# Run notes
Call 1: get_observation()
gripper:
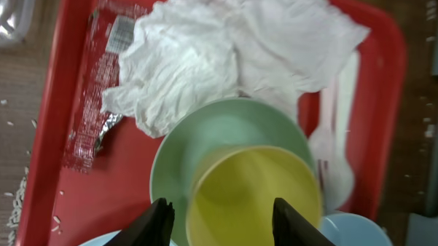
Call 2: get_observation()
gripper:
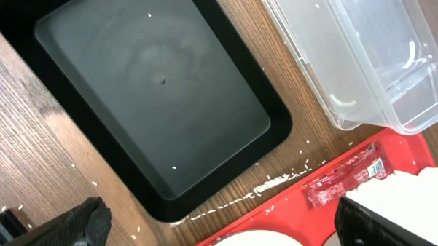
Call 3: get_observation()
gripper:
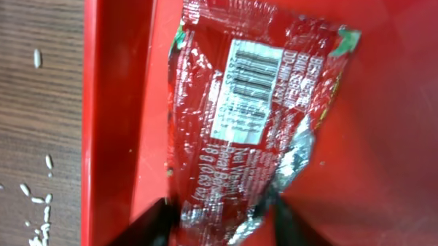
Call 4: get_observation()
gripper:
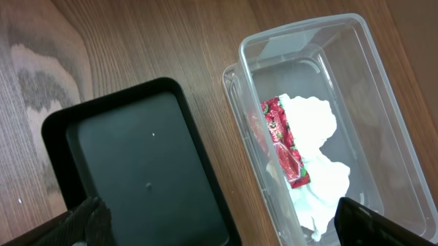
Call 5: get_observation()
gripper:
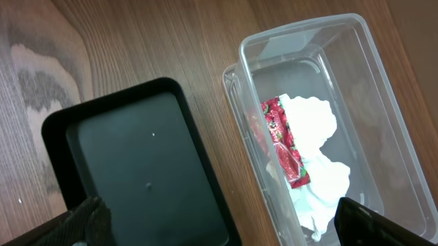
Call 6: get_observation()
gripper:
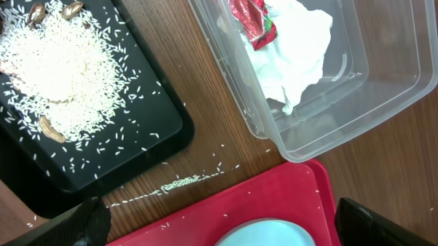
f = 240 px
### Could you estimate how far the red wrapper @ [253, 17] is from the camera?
Seen from the camera, the red wrapper @ [253, 17] lies at a depth of 24.5 cm.

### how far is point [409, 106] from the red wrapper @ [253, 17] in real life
Taking depth into account, the red wrapper @ [253, 17] and point [409, 106] are 30.6 cm apart.

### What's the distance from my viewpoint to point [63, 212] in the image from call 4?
Looking through the camera, point [63, 212] in the image from call 4 is about 32.8 cm away.

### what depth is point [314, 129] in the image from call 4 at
From the lens, point [314, 129] in the image from call 4 is about 36.9 cm away.

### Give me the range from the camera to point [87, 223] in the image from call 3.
Measured from the camera, point [87, 223] in the image from call 3 is 9.9 cm away.

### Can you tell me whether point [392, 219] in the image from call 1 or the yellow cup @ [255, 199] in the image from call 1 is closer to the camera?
Out of point [392, 219] in the image from call 1 and the yellow cup @ [255, 199] in the image from call 1, closest to the camera is the yellow cup @ [255, 199] in the image from call 1.

